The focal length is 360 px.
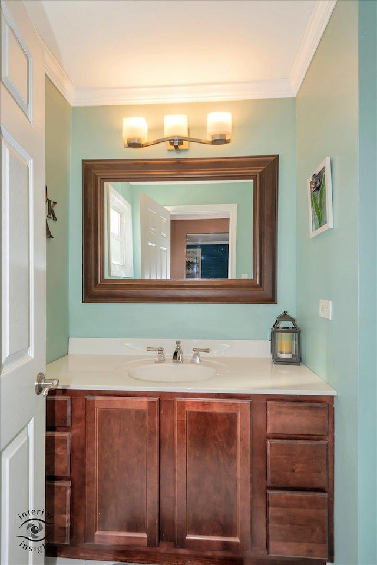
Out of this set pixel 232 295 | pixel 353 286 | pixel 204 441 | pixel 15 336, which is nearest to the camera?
pixel 15 336

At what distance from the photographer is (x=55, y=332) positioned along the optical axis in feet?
6.77

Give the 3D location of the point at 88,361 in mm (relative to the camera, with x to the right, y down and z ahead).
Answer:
(-575, 450, 2037)

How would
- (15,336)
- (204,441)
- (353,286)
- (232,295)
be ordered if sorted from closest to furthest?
1. (15,336)
2. (353,286)
3. (204,441)
4. (232,295)

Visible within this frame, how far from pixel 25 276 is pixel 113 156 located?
56.8 inches

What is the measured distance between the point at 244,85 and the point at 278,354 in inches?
62.6

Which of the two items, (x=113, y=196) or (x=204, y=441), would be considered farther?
(x=113, y=196)

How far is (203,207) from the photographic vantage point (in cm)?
219

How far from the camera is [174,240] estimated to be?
2.18m

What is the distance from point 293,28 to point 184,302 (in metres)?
1.51

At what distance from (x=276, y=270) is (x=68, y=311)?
131 centimetres

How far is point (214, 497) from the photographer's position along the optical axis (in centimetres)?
156

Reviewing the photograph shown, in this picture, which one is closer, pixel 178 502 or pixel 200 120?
pixel 178 502

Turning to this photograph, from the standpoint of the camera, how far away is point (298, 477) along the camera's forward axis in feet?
5.01

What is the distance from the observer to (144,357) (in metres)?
2.13

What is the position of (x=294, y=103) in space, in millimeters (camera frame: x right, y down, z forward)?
(636, -1074, 2129)

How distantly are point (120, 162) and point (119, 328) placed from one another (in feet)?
3.41

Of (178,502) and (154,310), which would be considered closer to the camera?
(178,502)

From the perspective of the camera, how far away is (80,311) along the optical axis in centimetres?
224

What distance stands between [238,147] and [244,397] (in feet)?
4.80

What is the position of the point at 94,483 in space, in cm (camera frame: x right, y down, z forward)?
(-42, 90, 160)

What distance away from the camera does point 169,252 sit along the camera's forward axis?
2.19 meters

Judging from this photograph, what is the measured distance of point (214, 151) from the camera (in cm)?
218
